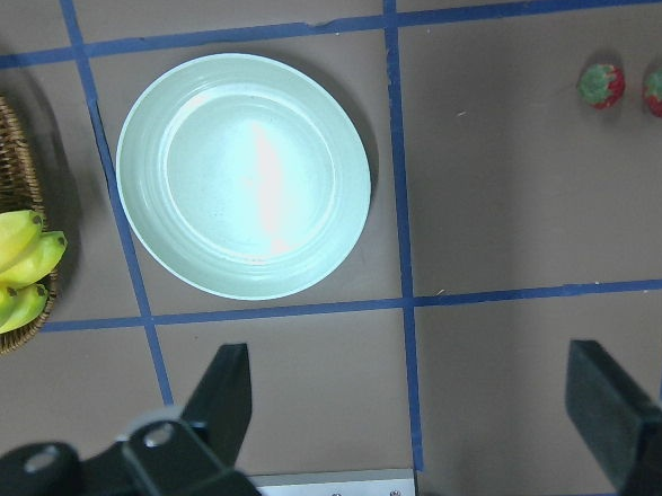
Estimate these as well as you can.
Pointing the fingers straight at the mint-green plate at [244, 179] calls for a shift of 12.0 cm left and 1.8 cm up.
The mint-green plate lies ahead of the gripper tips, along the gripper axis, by 27.5 cm.
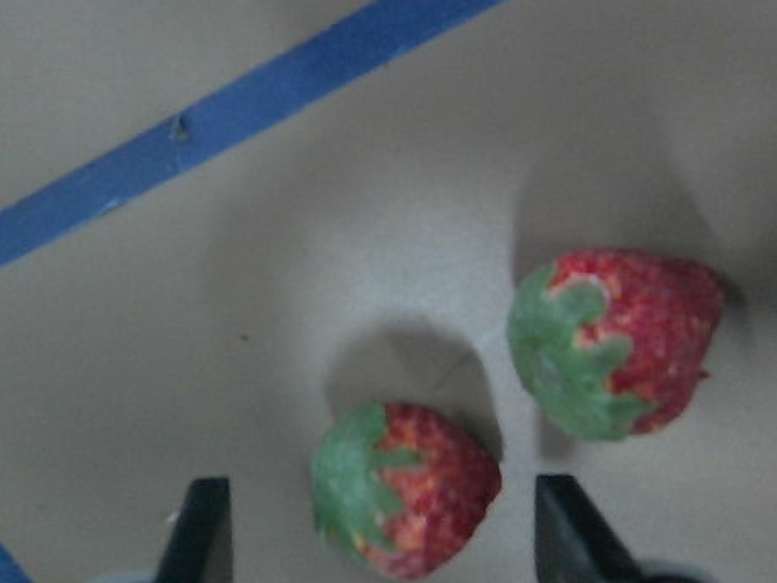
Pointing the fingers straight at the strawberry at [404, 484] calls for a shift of 0.3 cm right and 1.5 cm up.
